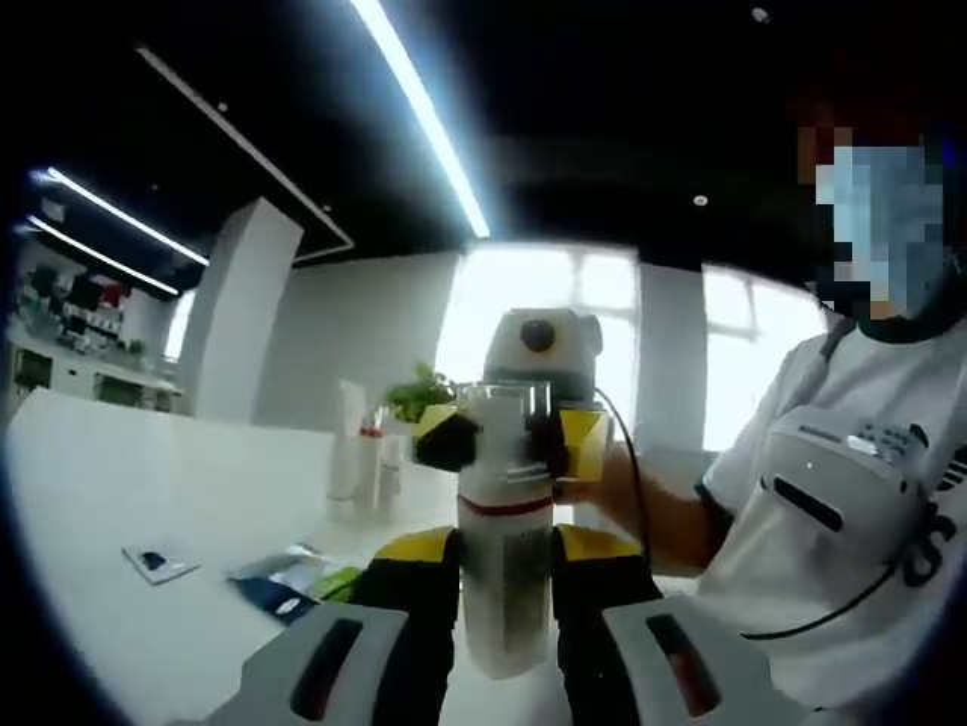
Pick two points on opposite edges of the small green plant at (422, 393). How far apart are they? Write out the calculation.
Real span ≈ 25.5 cm
Edge pixels: (396, 417), (443, 375)
Span in the image = √((443 − 396)² + (417 − 375)²) = 63 px
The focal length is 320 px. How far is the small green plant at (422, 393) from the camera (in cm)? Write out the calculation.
Depth = focal length × real span / span in the image = 320 × 25.5 / 63 = 129.5 cm
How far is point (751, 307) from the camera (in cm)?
241.8
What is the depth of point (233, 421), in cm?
207.4
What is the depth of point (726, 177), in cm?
170.1
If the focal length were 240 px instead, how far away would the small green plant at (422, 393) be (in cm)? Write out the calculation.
Depth = focal length × real span / span in the image = 240 × 25.5 / 63 = 97.1 cm
